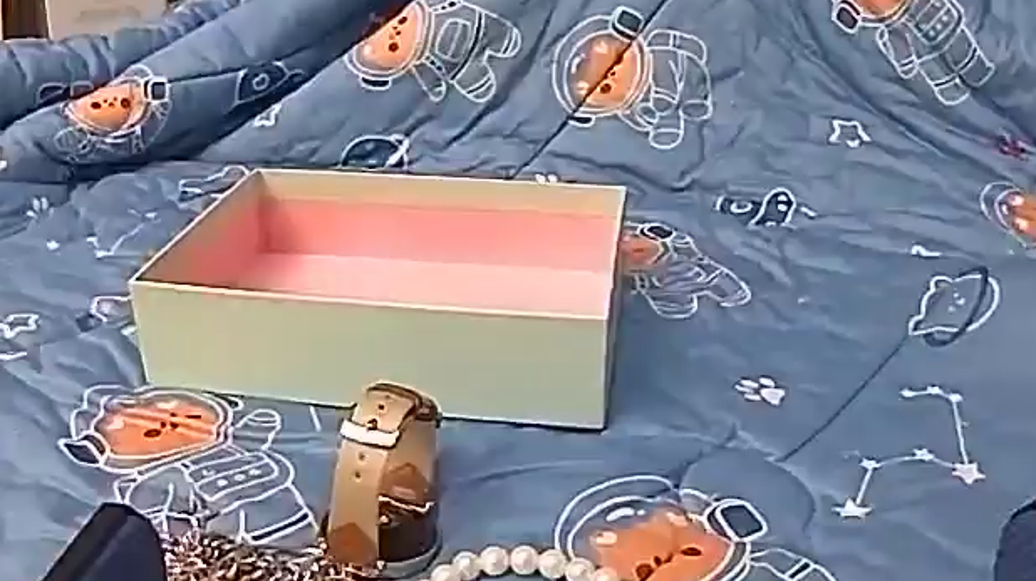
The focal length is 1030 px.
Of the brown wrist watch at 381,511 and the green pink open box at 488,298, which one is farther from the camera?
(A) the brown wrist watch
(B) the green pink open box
(B) the green pink open box
